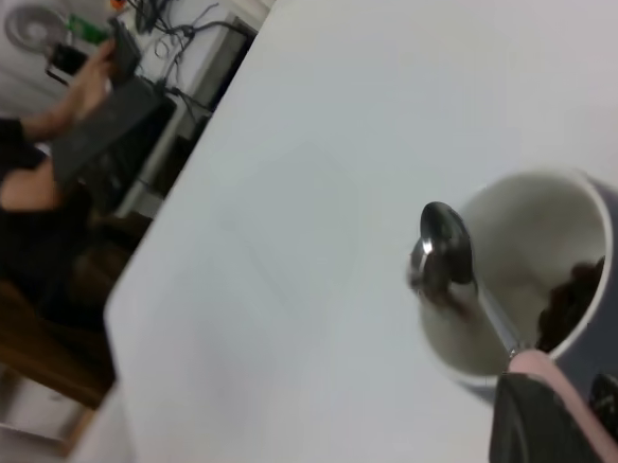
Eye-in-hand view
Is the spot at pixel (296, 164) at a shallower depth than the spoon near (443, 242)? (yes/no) no
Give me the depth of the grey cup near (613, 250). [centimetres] 19.1
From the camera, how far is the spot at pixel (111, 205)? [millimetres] 1296
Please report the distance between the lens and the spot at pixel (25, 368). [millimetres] 1934
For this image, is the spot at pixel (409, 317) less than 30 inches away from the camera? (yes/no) yes
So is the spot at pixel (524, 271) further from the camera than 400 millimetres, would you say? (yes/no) no
